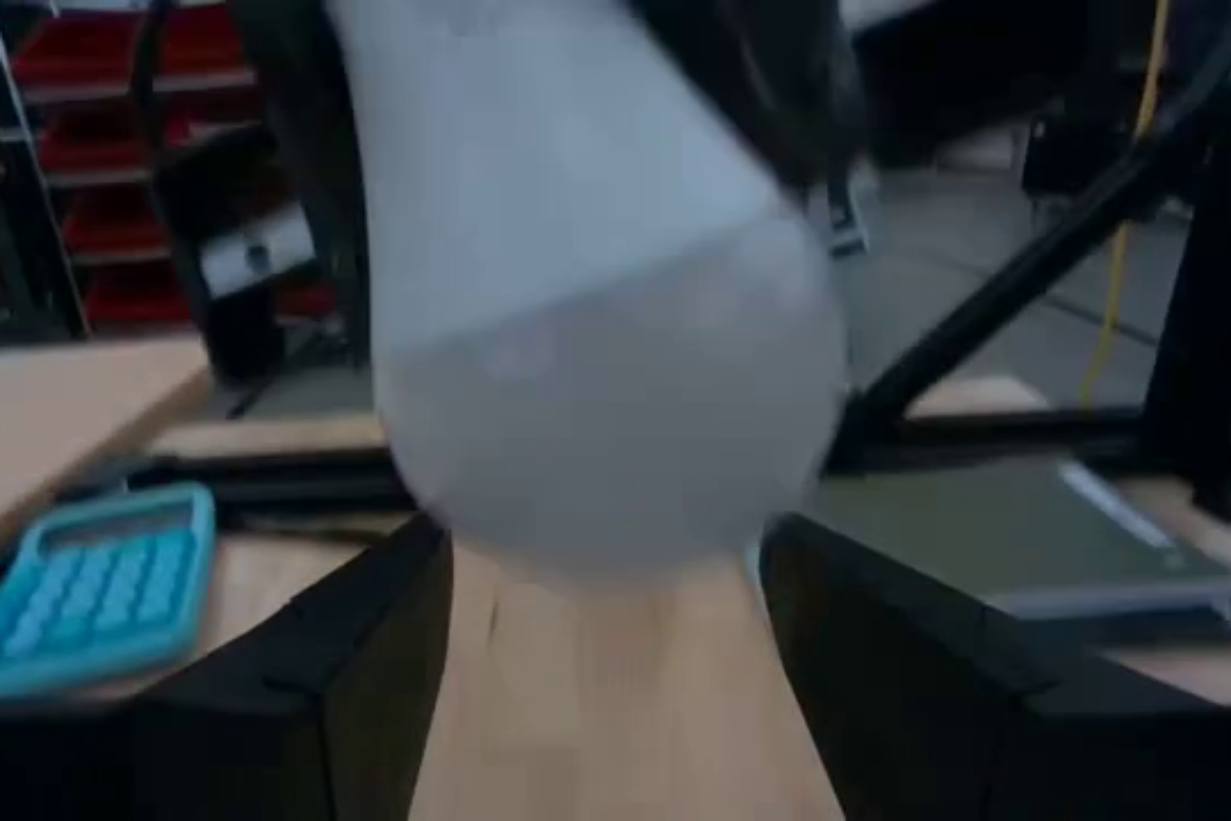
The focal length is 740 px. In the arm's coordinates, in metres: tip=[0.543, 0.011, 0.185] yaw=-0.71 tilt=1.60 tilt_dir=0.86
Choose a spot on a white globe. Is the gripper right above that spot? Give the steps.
White globe: at (591, 375)
Where the gripper would land: below the picture
Error right in the picture ≈ -0.002 m
Error up in the picture ≈ -0.018 m, after correcting for the viewing angle (in raw pixels, the point is above the landing spot)
Picture right, in the arm's axes = (cos(yaw), sin(yaw)) = (cos(-0.71), sin(-0.71)) = (0.758, -0.652)
Picture up, in the arm's axes = (-sin(yaw), cos(yaw)) = (0.652, 0.758)
Move = error right × picture right + error up × picture up = -0.002 × (0.758, -0.652) + (-0.018) × (0.652, 0.758) = (-0.013, -0.012) m
Goal = tip + move = (0.543, 0.011) + (-0.013, -0.012) = (0.530, -0.001) m
Distance to move = √((-0.013)² + (-0.012)²) = 0.018 m
Lined up (within 0.02 m)? 0.018 < 0.02, so yes
